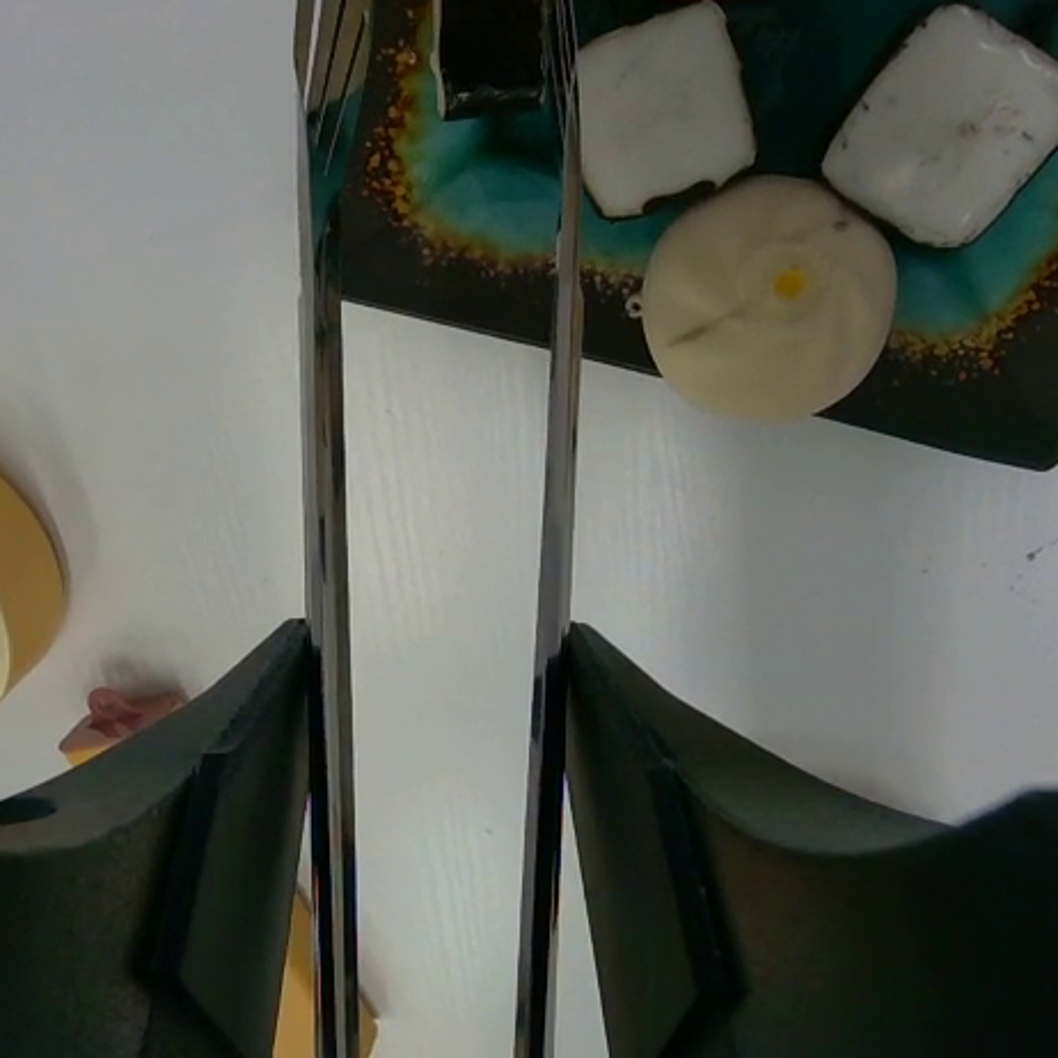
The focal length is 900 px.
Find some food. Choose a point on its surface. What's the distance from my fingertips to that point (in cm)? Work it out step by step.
Where the fingertips would meet: at (435, 635), depth ≈ 14.9 cm
Food: at (770, 280), depth ≈ 19.7 cm
Forward = object depth - fingertip depth = 19.7 - 14.9 = 4.8 cm
Right of the fingertips ≈ 7.3 cm
Down from the fingertips ≈ -7.2 cm
Straight-line distance = sqrt(forward^2 + right^2 + down^2) = sqrt(4.8^2 + 7.3^2 + (-7.2)^2) = 11.3 cm
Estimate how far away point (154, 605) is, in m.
0.349
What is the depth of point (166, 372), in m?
0.302
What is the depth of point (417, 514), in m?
0.302
